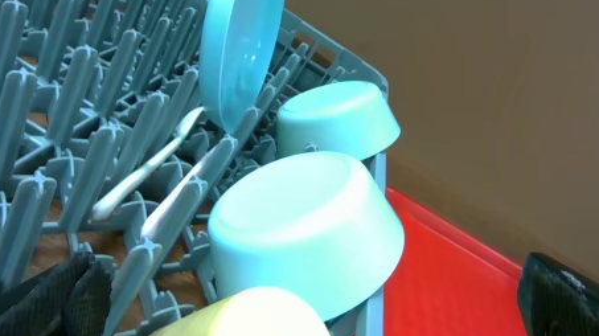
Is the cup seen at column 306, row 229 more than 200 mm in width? Nope.
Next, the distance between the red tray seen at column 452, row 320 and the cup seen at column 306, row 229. 262 mm.
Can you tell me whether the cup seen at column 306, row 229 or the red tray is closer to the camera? The cup.
